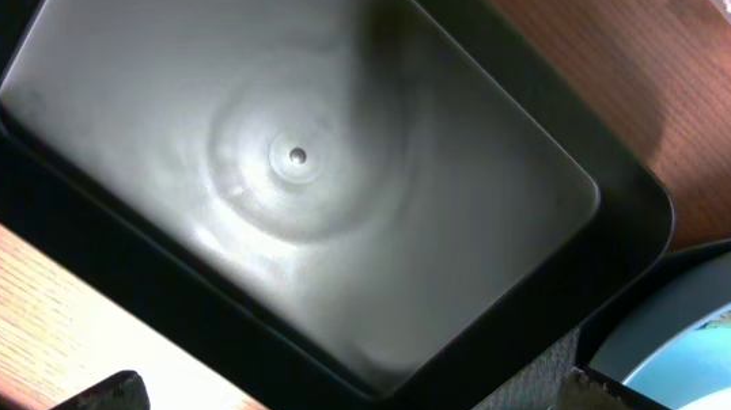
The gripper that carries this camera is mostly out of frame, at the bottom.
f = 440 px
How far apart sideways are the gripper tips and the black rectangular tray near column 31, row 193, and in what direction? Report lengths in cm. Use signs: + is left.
15.1
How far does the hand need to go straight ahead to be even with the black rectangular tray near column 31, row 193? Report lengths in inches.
4.9
